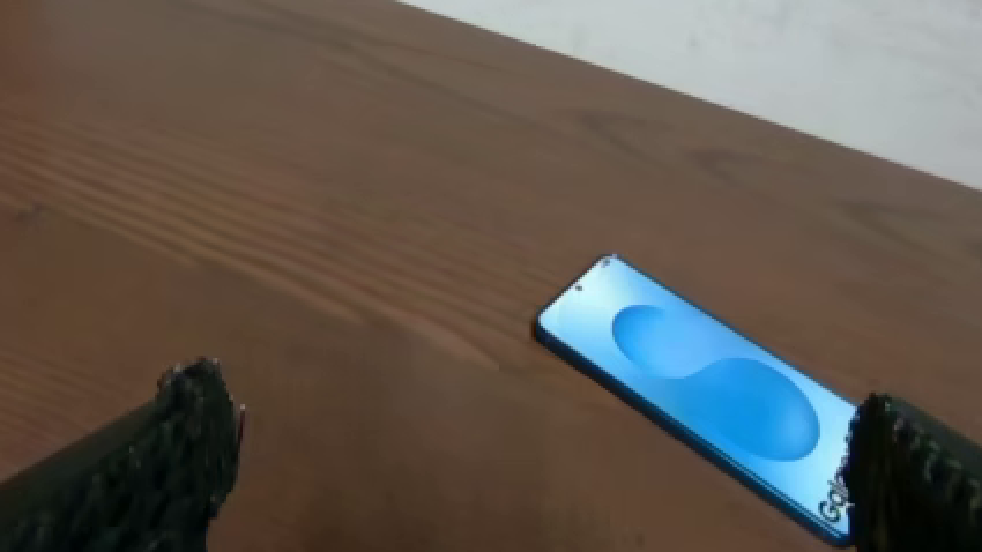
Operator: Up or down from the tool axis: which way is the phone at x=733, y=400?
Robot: It's down.
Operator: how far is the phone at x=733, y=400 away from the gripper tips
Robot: It measures 26.0 cm.
